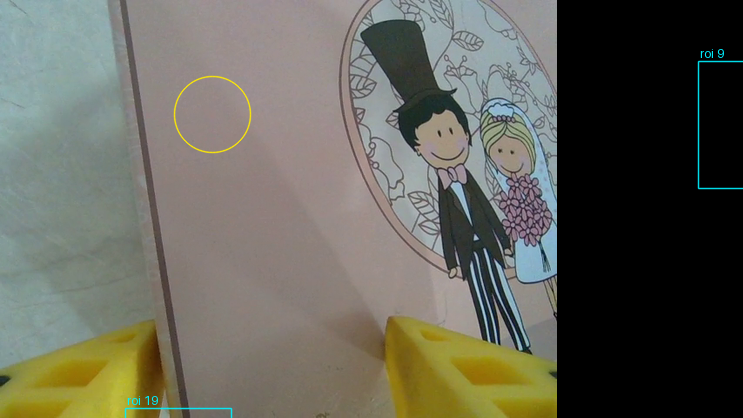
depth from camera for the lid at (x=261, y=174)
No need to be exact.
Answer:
4 inches
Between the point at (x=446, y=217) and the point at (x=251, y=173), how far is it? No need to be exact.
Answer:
3 inches
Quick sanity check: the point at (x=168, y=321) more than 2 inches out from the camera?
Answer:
Yes
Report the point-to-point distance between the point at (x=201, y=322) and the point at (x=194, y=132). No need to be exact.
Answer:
2 inches
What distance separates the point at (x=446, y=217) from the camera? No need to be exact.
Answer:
4 inches
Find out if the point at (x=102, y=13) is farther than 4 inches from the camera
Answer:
Yes
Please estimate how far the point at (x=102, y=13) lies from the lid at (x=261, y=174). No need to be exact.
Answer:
6 inches
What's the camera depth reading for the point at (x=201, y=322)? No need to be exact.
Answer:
3 inches
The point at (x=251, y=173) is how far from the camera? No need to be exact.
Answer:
3 inches
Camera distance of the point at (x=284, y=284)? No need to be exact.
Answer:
3 inches
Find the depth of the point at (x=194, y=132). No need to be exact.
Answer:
3 inches
